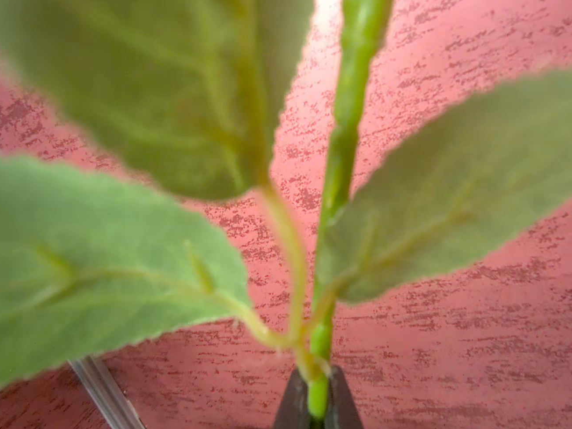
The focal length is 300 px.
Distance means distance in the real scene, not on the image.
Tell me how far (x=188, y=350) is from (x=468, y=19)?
56.4 centimetres

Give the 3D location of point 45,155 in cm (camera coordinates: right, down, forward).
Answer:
(-34.7, -7.9, 46.6)

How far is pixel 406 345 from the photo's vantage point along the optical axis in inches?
14.13

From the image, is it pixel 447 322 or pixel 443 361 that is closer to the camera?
pixel 447 322

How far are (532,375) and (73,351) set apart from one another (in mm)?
437

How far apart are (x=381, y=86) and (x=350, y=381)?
36.6 centimetres

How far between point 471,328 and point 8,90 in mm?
665

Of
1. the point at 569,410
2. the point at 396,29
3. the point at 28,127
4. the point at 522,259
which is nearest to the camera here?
the point at 396,29

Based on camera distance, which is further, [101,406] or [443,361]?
[101,406]

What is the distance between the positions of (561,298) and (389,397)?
246 mm

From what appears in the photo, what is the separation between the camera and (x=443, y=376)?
358 millimetres

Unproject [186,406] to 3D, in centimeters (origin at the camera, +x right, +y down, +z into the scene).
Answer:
(-19.2, 35.3, 60.2)

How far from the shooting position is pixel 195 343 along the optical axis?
0.511 metres

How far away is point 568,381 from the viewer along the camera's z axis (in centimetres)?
30.1

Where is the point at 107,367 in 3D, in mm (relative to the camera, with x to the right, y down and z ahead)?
(-367, 296, 650)

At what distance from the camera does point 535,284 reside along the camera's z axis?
276 millimetres

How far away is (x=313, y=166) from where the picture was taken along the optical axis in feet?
1.028

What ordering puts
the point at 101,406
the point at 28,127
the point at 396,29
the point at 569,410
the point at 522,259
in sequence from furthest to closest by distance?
the point at 101,406, the point at 28,127, the point at 569,410, the point at 522,259, the point at 396,29

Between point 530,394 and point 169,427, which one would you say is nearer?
point 530,394

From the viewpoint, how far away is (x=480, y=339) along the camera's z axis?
32.0cm

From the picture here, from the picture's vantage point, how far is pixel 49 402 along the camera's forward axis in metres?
0.584

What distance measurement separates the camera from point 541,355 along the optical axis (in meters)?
0.301

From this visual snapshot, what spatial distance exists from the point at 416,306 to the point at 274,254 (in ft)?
0.591
